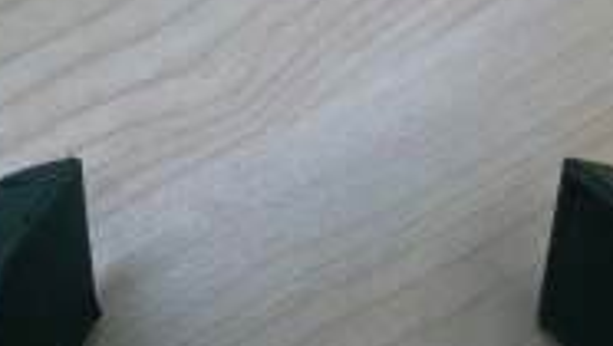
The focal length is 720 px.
Operator: 60 mm — is pixel x=149, y=11 closer than that to the camera? (yes/no)
Robot: No.
Operator: 300 mm — is pixel x=433, y=34 closer than that to the camera? (yes/no)
Robot: Yes.
Operator: 60 mm — is pixel x=509, y=196 closer than that to the camera? (yes/no)
Robot: No.
Operator: 60 mm — is pixel x=100, y=159 closer than that to the camera? (yes/no)
Robot: No.
Operator: 200 mm — is pixel x=54, y=281 closer than that to the camera? (yes/no)
Robot: Yes.
Operator: 40 mm — is pixel x=344, y=248 closer than that to the camera? (yes/no)
Robot: No.
Operator: For the log: distance between pixel x=433, y=34 and pixel x=54, y=281? Roughly is fine.
Robot: ~79 mm.
